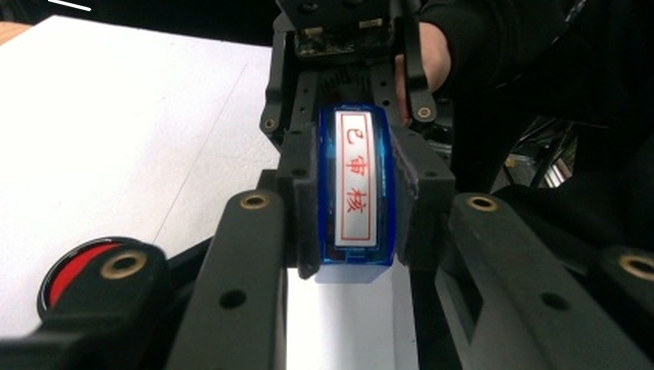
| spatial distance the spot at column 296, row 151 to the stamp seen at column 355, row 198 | 3.0 cm |
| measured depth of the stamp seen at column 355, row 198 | 12.1 cm |
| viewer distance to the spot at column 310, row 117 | 16.2 cm |
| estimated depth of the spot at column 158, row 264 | 6.4 cm |
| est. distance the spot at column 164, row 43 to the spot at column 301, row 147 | 47.0 cm |
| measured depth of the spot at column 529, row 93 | 32.9 cm |
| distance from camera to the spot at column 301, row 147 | 10.5 cm |
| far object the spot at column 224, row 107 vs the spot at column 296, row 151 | the spot at column 224, row 107 |
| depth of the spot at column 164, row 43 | 47.3 cm |
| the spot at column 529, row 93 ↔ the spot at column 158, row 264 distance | 36.9 cm |
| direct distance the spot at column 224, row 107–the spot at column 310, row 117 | 25.5 cm |
